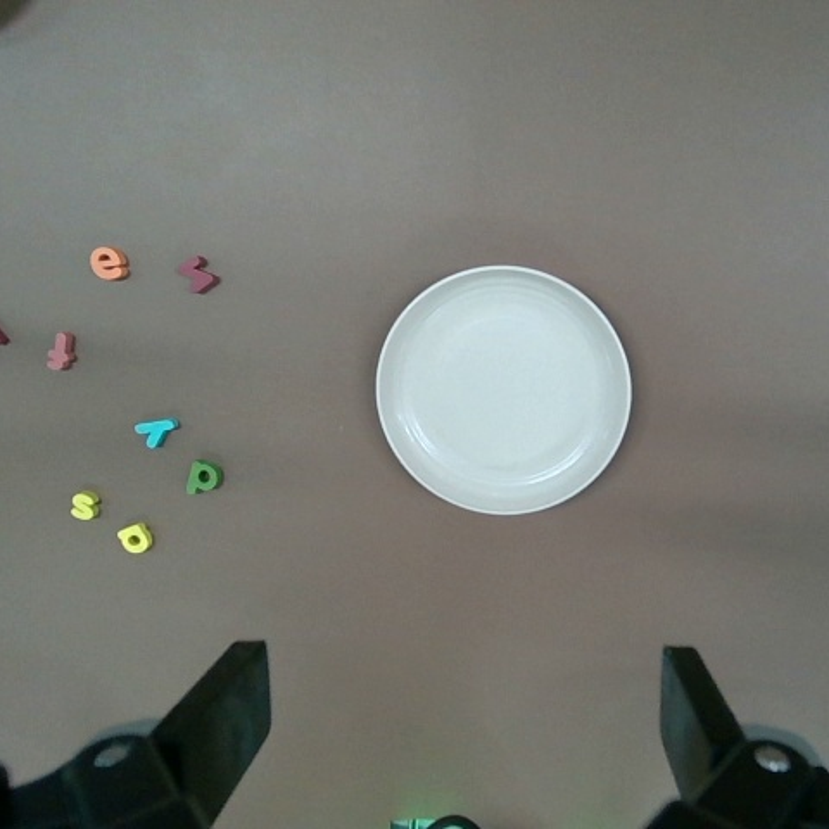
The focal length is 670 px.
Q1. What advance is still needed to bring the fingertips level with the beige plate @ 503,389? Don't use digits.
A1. Thirty-eight centimetres.

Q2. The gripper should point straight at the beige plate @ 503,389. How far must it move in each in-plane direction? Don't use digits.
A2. Right by zero centimetres, up by four centimetres.

